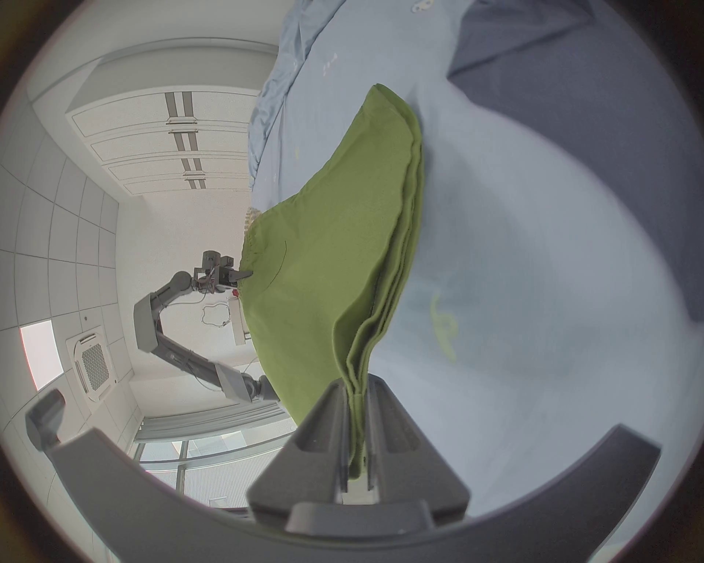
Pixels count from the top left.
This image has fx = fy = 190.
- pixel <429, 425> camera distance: 148 mm
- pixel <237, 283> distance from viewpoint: 455 mm
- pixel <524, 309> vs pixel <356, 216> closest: pixel <524, 309>
